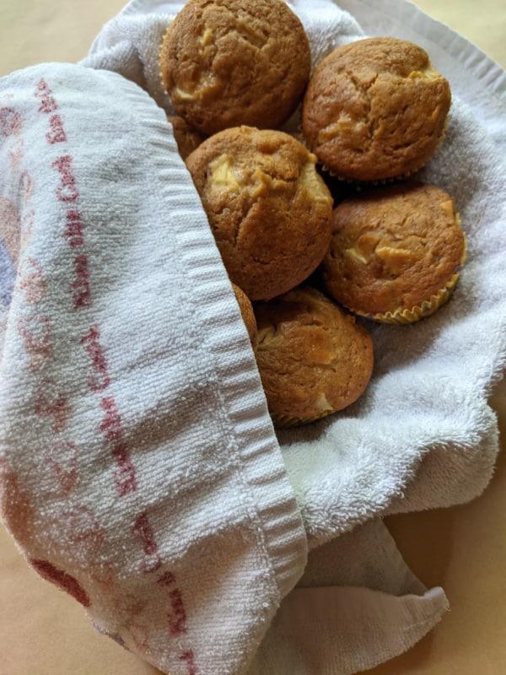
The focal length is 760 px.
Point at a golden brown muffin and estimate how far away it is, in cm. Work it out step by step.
Position in the image: (262, 207)
Opposite edges: (234, 128), (293, 287)
Apparent size = sqrt((293 - 234)**2 + (287 - 128)**2) = 170 px
Actual size ~ 7.2 cm
Depth = focal length * actual size / apparent size = 760 * 7.2 / 170 = 32.2 cm
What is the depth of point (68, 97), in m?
0.306
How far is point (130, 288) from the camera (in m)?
0.276
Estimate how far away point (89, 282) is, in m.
0.272
